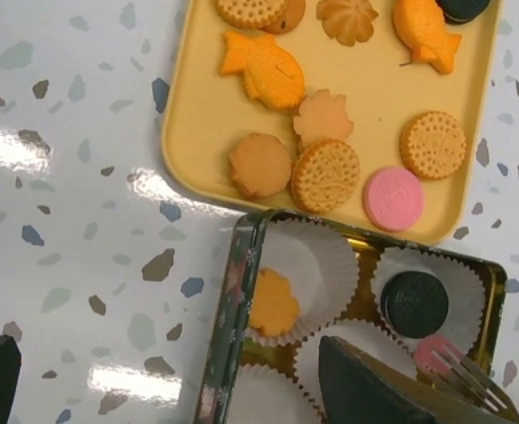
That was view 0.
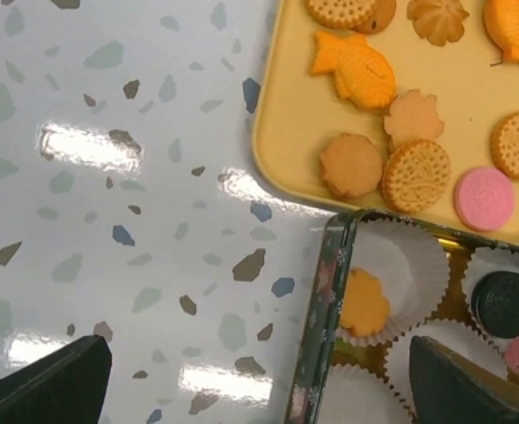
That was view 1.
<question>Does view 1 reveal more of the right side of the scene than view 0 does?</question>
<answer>no</answer>
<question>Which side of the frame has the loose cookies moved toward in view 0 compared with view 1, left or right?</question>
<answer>left</answer>
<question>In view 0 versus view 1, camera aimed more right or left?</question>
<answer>right</answer>
